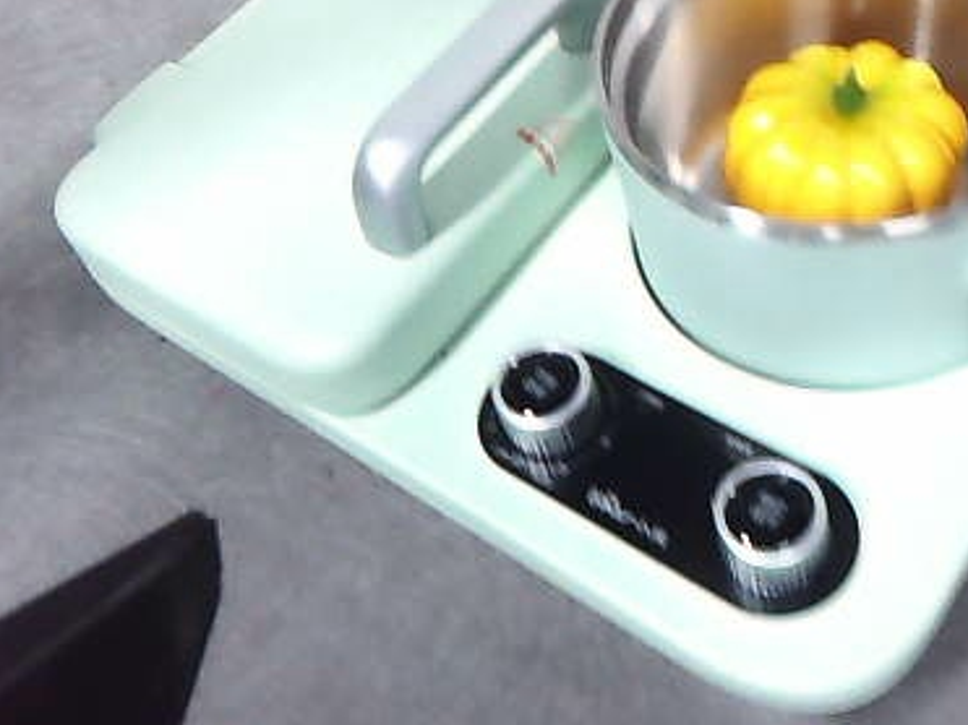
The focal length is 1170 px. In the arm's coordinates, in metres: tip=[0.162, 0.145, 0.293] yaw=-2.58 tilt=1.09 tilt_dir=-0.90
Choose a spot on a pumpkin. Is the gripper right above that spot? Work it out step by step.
Pumpkin: at (846, 131)
Where the gripper would land: below the picture
Error right in the picture ≈ 0.040 m
Error up in the picture ≈ 0.221 m
Picture right, in the arm's axes = (cos(yaw), sin(yaw)) = (cos(-2.58), sin(-2.58)) = (-0.846, -0.533)
Picture up, in the arm's axes = (-sin(yaw), cos(yaw)) = (0.533, -0.846)
Move = error right × picture right + error up × picture up = 0.040 × (-0.846, -0.533) + 0.221 × (0.533, -0.846) = (0.084, -0.208) m
New position = tip + move = (0.162, 0.145) + (0.084, -0.208) = (0.246, -0.063) m
Length of the move = √(0.084² + (-0.208)²) = 0.224 m
Lined up (within 0.02 m)? 0.224 ≥ 0.02, so no
